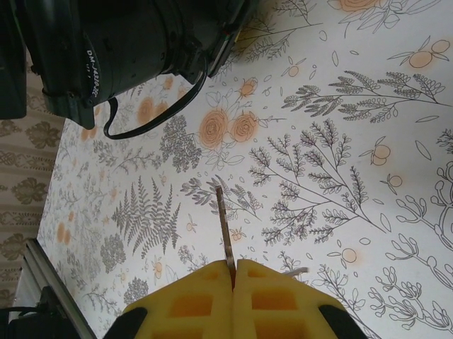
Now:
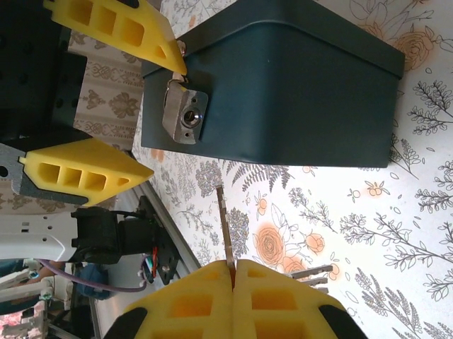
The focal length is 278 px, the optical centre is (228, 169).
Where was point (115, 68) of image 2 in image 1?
[20, 154]
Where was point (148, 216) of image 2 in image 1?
[51, 308]
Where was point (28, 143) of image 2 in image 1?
out of view
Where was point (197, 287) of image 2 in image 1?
on the gripper
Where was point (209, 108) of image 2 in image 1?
moved
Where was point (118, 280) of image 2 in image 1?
out of view
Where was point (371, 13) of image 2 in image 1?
[219, 103]
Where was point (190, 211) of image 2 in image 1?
[95, 291]
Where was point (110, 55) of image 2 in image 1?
[15, 142]
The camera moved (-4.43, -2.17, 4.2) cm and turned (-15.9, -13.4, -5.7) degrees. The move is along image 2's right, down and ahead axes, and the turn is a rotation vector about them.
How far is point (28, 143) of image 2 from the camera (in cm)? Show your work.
Same point in image 1: out of view, so can't triangulate
Depth by eye ≈ 15.0 cm
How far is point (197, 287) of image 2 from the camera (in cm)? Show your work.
Same point in image 1: it moves with the camera, so can't triangulate
Depth by eye ≈ 7.2 cm
